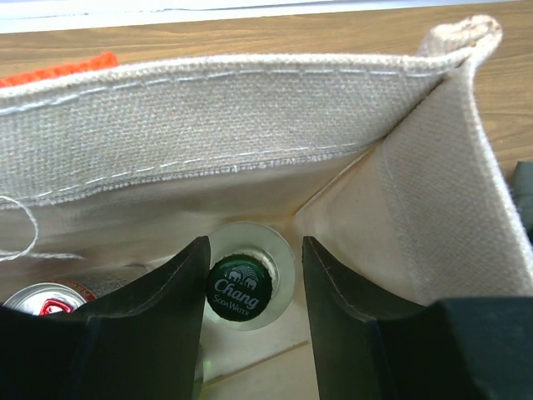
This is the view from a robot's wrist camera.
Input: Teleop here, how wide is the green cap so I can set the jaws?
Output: 2.6 cm.
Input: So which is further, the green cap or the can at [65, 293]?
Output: The can.
